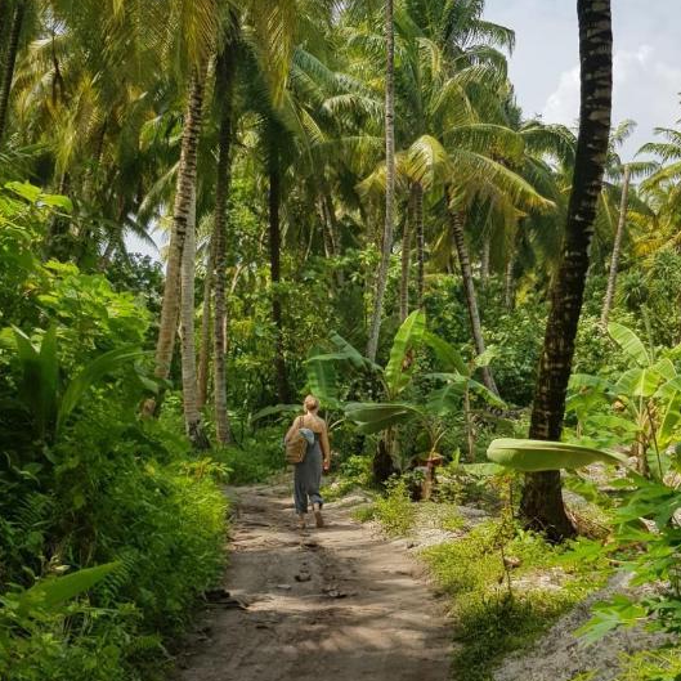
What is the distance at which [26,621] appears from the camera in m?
4.40

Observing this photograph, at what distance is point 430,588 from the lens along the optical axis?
7.69 metres

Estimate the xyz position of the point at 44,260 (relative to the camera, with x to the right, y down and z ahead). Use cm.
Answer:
(-268, -71, 819)

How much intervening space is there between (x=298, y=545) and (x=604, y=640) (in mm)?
5239

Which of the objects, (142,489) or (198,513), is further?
(198,513)

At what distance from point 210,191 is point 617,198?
22.2 m

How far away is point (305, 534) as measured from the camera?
34.0 ft

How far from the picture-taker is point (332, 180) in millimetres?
28866

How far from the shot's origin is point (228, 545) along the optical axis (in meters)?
9.53

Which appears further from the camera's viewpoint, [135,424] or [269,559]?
[269,559]

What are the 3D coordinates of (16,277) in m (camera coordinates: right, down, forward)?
(-2.30, -0.43, 6.42)

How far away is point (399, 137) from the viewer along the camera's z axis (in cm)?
2235

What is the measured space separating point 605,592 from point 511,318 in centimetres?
2151

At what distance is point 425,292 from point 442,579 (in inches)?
803

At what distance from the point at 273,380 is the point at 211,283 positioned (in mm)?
4922

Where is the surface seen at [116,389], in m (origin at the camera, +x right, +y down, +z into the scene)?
(-1.66, 0.37, 6.60)

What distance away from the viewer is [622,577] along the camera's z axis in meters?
6.16

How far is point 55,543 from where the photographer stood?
5845mm

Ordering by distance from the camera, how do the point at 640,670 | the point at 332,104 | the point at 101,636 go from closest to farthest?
1. the point at 640,670
2. the point at 101,636
3. the point at 332,104

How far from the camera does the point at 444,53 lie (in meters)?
23.6

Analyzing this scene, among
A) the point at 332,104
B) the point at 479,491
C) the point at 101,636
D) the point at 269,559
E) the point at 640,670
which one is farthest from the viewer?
the point at 332,104

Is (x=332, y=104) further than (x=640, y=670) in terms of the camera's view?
Yes

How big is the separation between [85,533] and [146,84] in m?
9.30
